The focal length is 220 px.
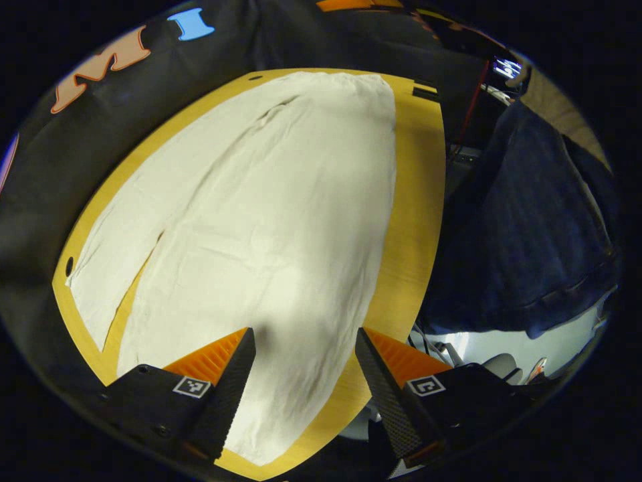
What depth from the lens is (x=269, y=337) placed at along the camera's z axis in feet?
0.527

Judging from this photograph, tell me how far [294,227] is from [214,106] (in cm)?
41.9

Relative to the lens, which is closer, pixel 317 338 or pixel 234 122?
pixel 317 338

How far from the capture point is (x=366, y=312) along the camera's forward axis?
17.3cm

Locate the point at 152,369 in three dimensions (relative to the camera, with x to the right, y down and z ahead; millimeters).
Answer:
(-75, 67, 56)

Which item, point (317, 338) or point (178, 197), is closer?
point (317, 338)

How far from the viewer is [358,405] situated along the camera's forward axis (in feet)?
0.440

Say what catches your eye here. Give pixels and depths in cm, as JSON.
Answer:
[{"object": "wooden table", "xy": [412, 220], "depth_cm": 20.4}, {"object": "cream trousers", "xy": [251, 220], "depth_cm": 20.4}]

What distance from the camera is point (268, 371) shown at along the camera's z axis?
14.8 centimetres

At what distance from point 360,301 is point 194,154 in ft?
1.043

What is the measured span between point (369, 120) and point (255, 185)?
0.207 meters

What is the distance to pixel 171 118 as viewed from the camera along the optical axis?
1.184 feet

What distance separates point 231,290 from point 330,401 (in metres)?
0.149

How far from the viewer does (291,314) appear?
6.59 inches

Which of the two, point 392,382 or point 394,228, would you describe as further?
point 394,228

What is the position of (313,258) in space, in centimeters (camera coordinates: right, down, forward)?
(-0.6, 1.7, 18.7)

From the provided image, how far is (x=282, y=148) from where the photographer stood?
0.247m

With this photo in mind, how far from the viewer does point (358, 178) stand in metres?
0.223
